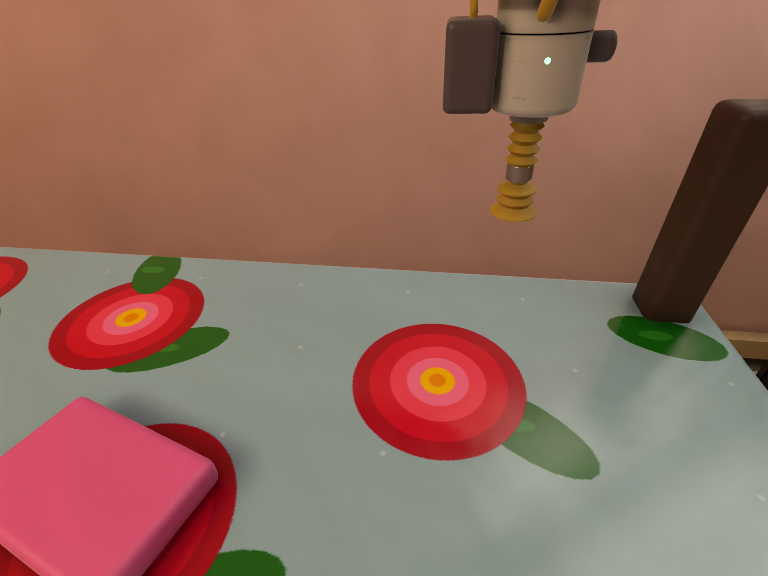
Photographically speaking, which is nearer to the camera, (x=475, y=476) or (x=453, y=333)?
(x=475, y=476)

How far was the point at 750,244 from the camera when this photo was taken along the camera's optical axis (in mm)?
1183

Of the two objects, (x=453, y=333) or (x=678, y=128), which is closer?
(x=453, y=333)

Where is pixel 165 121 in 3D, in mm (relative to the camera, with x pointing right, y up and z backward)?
(-659, 503, -1213)

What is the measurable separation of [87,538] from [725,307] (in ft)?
5.543

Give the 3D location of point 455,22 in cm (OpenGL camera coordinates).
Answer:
(2.9, 10.7, -16.2)

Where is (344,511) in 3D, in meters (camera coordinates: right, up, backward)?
(-0.031, -0.177, -0.319)

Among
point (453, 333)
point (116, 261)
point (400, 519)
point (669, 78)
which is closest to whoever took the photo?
point (400, 519)

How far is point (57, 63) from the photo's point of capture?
115.6cm

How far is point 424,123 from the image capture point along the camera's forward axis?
1111 millimetres

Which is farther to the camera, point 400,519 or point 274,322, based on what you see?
point 274,322

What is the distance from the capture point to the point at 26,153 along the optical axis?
1.347 metres

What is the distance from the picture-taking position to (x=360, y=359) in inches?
17.70

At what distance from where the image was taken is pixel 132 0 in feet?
3.392

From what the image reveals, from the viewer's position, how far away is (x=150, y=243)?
4.925 feet

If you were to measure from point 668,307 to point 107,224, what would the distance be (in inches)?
67.03

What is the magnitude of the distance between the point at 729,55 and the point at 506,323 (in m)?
0.974

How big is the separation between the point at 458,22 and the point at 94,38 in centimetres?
137.6

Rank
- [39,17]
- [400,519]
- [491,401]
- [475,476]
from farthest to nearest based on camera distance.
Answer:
1. [39,17]
2. [491,401]
3. [475,476]
4. [400,519]

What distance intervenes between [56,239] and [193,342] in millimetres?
1519

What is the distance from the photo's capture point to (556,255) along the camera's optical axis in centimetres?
129.4

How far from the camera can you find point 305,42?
3.395 feet

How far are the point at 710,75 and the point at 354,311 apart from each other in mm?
1069
